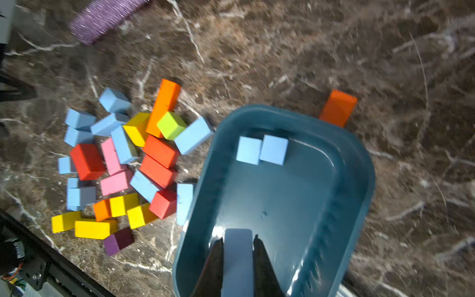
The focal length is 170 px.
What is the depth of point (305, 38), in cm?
23.0
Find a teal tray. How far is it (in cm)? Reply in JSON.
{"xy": [370, 180], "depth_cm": 15.2}
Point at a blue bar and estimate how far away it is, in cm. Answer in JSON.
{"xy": [237, 259], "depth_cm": 6.9}
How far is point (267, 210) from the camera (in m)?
0.23
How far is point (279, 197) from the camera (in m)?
0.23
